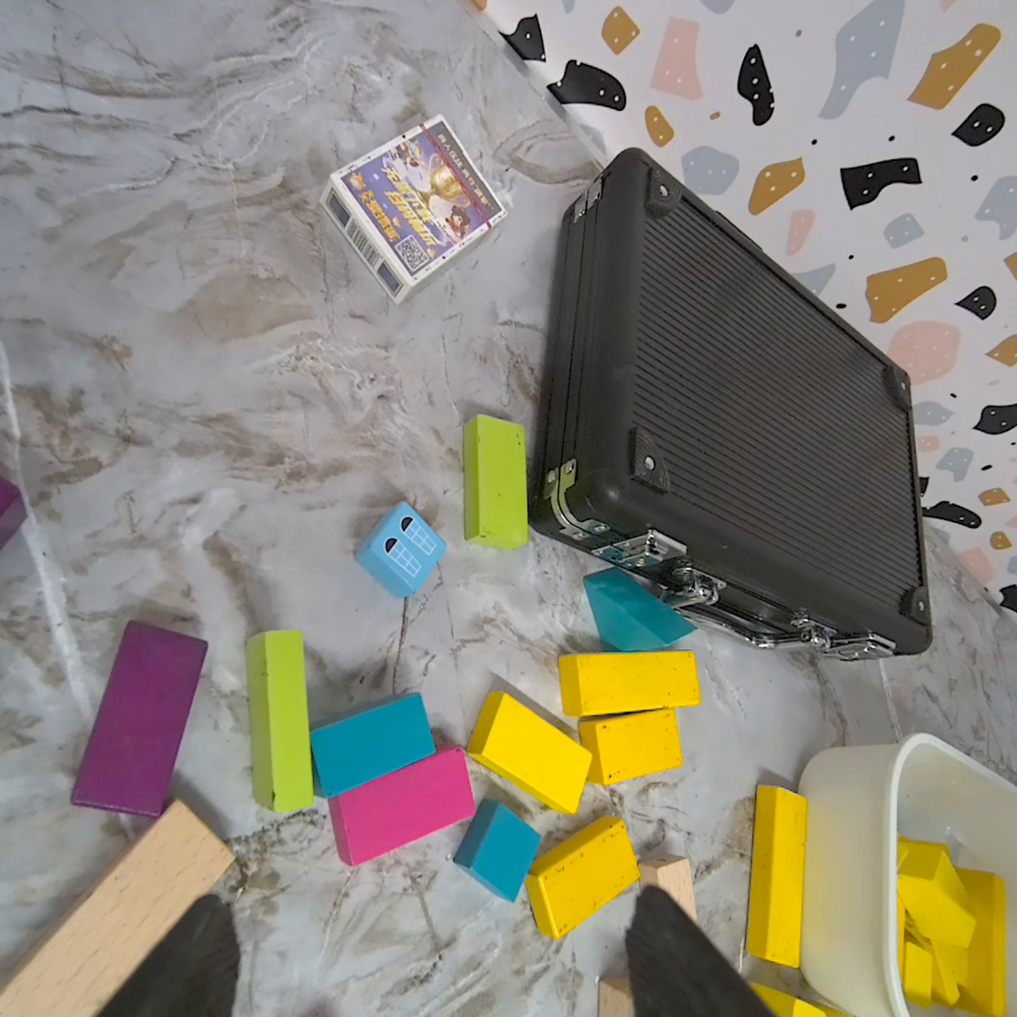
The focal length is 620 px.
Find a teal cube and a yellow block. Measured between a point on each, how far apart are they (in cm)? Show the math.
Teal cube: at (496, 852), depth ≈ 27.2 cm
Yellow block: at (521, 745), depth ≈ 28.9 cm
Offset across the image ≈ 4.2 cm
Depth offset = 28.9 - 27.2 = 1.7 cm
Straight-line distance = sqrt(offset across the image^2 + depth offset^2) = sqrt(4.2^2 + 1.7^2) = 4.5 cm
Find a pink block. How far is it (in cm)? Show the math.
Position in the image: (411, 803)
Edge pixels: (335, 835), (468, 779)
Size in pixels = sqrt((468 - 335)^2 + (835 - 779)^2) = 144 px
Real size ≈ 6.1 cm
Distance = focal length * real size / size in pixels = 620 * 6.1 / 144 = 26.3 cm
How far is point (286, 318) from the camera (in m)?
0.286
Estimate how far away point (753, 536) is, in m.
0.327
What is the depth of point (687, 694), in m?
0.350
